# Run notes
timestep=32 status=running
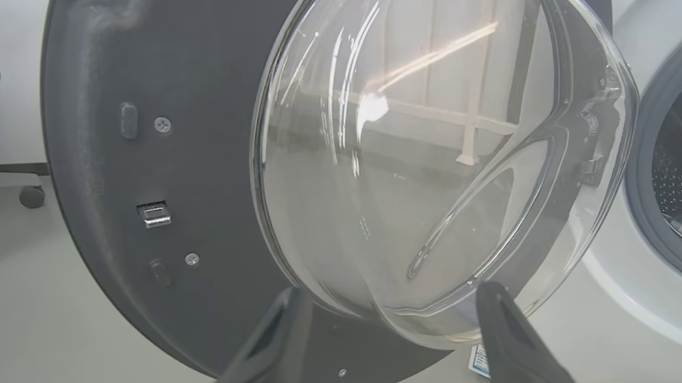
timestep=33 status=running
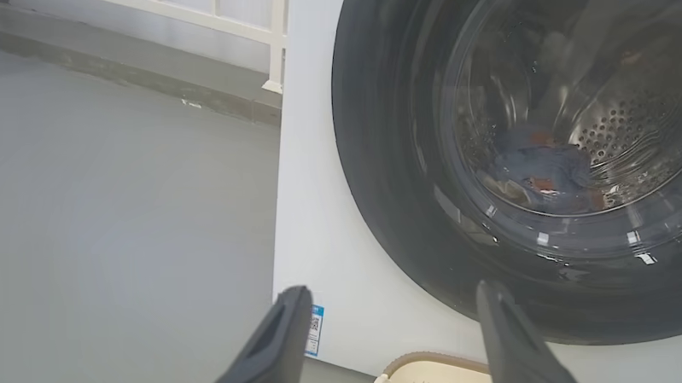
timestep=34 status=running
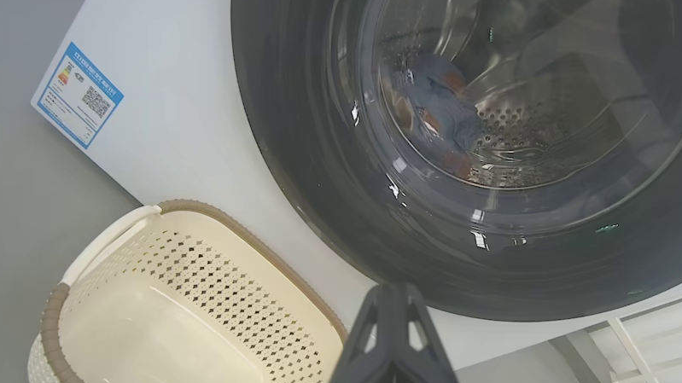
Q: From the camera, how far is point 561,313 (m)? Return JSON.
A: {"estimate_m": 0.386}
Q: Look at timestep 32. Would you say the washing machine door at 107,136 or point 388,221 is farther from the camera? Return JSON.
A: {"estimate": "point 388,221"}
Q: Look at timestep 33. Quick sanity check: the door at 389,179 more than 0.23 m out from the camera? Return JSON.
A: {"estimate": true}
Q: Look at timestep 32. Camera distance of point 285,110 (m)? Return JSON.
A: {"estimate_m": 0.234}
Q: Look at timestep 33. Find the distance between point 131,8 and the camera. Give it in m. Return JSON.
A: {"estimate_m": 1.320}
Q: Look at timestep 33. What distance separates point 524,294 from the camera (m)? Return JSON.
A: {"estimate_m": 0.399}
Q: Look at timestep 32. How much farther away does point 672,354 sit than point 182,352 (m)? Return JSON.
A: {"estimate_m": 0.181}
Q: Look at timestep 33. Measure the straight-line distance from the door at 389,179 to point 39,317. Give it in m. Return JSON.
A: {"estimate_m": 0.568}
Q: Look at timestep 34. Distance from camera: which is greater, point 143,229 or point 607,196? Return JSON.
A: {"estimate": "point 143,229"}
